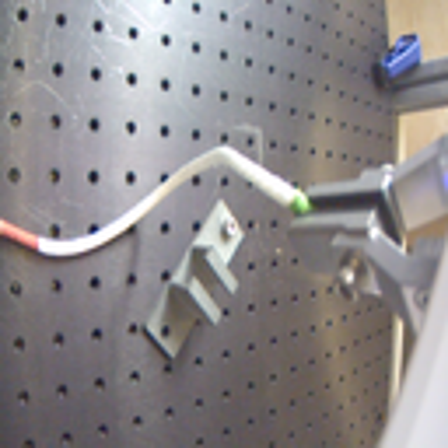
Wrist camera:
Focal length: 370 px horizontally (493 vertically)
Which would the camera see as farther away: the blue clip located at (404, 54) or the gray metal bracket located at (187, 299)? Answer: The blue clip.
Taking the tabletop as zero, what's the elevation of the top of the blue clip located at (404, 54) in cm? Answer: 3.8 cm.
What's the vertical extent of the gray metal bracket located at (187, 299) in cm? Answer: 3.0 cm.
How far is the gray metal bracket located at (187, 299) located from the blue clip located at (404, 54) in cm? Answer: 34.1 cm.
